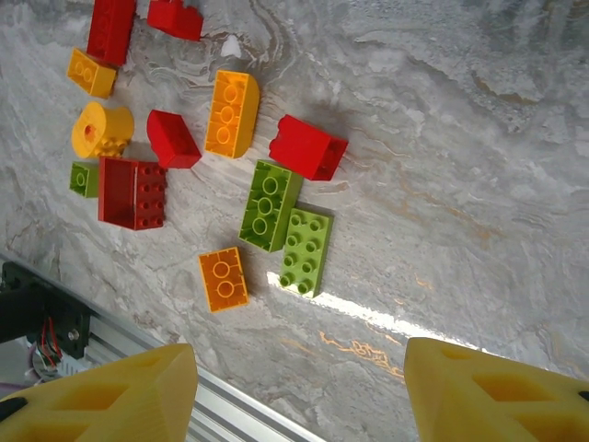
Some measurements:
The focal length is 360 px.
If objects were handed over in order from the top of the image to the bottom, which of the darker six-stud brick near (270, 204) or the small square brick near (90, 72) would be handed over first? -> The small square brick.
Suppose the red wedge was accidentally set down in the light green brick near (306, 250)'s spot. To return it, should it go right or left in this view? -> Left.
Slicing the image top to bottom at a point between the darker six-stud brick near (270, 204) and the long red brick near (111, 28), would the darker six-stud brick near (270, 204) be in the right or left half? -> Right.
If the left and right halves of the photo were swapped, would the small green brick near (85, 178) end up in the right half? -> Yes.
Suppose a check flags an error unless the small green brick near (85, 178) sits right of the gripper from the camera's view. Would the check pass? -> No.
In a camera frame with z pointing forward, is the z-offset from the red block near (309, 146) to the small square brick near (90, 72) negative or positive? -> Positive.
